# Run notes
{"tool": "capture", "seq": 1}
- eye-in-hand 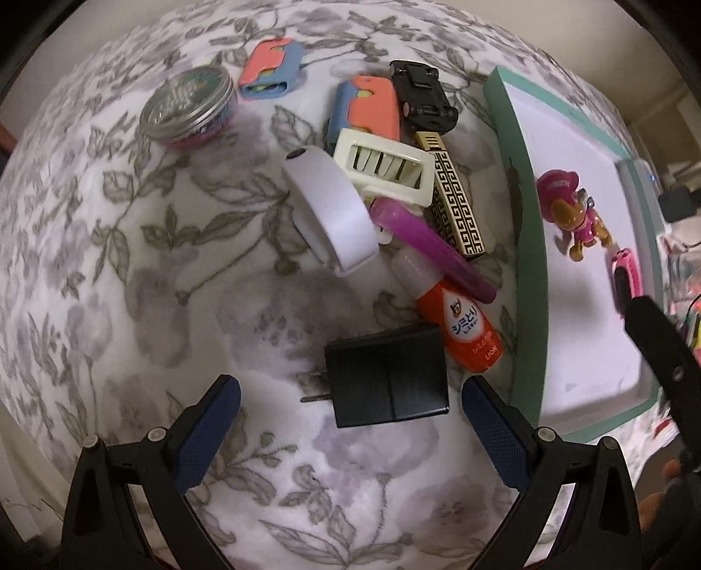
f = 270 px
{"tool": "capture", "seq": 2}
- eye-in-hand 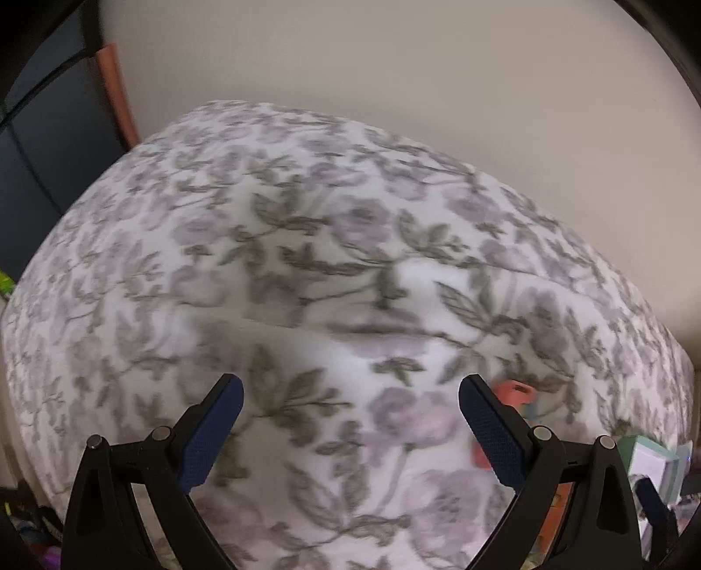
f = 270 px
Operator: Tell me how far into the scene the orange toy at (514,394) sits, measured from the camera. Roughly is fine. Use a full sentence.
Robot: Seen from the camera, the orange toy at (514,394) lies at a depth of 164 mm.
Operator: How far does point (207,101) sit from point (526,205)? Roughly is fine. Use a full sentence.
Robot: The actual distance between point (526,205) and point (207,101) is close to 737 mm.
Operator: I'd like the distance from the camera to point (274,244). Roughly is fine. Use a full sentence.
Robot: In camera coordinates, point (274,244) has a depth of 237 mm.
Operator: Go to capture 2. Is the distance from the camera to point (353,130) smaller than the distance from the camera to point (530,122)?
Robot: No.
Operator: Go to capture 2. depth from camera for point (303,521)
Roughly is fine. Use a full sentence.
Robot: The distance between the camera and point (303,521) comes out to 137 mm.
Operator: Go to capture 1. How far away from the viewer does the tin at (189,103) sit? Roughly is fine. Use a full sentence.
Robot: Measured from the camera, the tin at (189,103) is 114 mm away.
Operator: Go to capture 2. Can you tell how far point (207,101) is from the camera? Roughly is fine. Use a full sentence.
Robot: Point (207,101) is at a depth of 475 mm.
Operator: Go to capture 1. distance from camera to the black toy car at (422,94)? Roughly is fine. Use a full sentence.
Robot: The distance between the camera and the black toy car at (422,94) comes out to 132 mm.
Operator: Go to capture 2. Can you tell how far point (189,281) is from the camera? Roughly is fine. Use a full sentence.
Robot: From the lens, point (189,281) is about 216 mm away.
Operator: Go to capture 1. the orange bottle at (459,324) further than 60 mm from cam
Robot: Yes.
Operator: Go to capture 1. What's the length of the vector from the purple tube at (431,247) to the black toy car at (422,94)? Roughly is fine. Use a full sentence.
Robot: The estimated distance from the black toy car at (422,94) to the purple tube at (431,247) is 117 mm.
